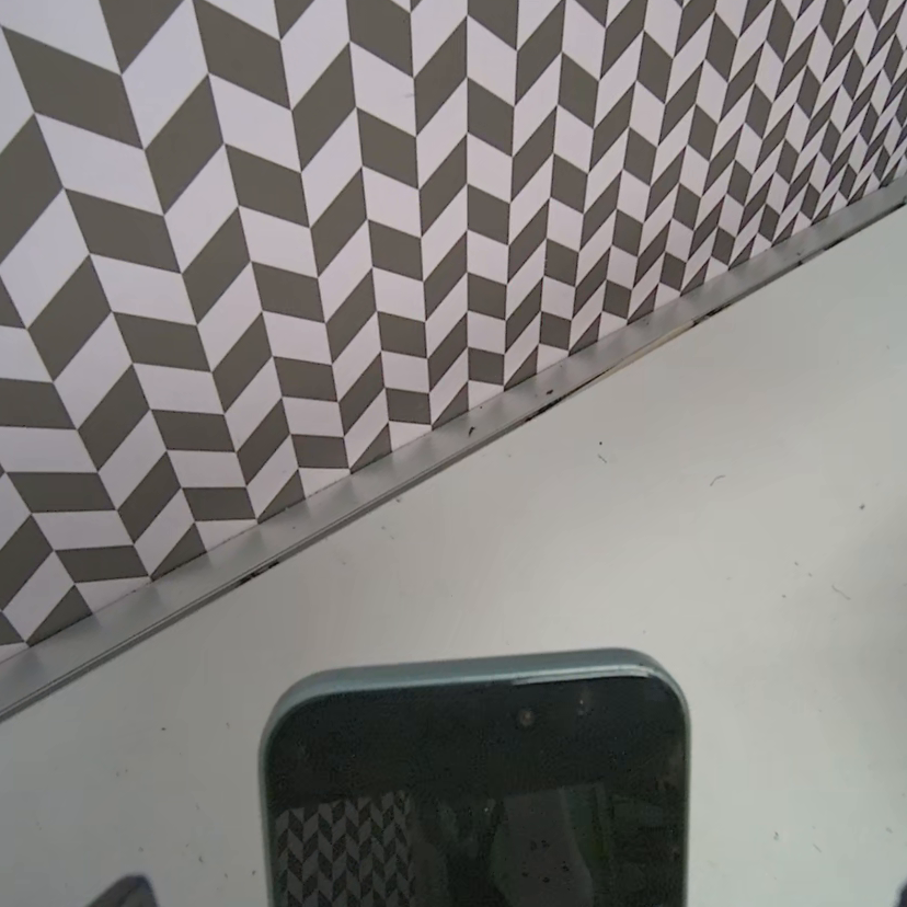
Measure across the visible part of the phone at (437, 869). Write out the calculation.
Actual span ≈ 7.6 cm
Edge pixels: (268, 869), (686, 869)
Span in pixels = 686 - 268 = 418 px
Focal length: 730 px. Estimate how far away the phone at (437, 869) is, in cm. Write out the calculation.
Depth = focal length * actual span / span in pixels = 730 * 7.6 / 418 = 13.3 cm
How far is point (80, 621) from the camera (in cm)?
30.2
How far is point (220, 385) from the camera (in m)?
0.29
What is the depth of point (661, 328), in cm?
46.1
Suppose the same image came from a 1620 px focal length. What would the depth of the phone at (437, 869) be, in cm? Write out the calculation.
Depth = focal length * actual span / span in pixels = 1620 * 7.6 / 418 = 29.5 cm
